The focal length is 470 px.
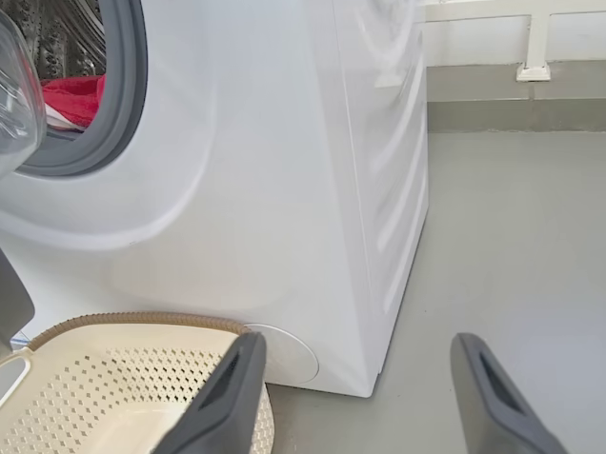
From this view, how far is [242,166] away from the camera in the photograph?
1.180ft

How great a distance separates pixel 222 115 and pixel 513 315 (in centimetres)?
44.1

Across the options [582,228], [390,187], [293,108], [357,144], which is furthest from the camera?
[582,228]

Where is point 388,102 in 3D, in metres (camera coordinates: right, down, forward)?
(0.084, -0.122, 0.467)

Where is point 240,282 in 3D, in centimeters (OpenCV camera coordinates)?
(-5.8, 5.2, 44.2)

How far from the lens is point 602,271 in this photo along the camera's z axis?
603mm

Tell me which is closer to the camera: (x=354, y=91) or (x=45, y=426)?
(x=354, y=91)

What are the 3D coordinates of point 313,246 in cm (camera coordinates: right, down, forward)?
(0.9, 1.7, 38.4)

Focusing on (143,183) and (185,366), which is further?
(185,366)

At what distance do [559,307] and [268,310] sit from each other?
37.8 centimetres

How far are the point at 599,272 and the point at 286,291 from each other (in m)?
0.452

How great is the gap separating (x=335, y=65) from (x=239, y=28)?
0.068 meters

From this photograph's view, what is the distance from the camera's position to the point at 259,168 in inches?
14.02

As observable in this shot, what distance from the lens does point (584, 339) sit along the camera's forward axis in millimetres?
519

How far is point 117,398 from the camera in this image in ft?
1.862

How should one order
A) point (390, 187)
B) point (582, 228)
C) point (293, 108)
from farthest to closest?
point (582, 228), point (390, 187), point (293, 108)

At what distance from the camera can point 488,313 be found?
1.918 ft

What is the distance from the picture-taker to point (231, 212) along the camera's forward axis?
1.286 ft

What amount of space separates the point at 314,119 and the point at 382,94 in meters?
0.153

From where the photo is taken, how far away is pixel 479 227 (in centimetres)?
73.6

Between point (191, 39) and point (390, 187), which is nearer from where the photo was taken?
point (191, 39)

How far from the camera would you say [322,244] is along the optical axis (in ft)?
1.239

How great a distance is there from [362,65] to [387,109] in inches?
3.83
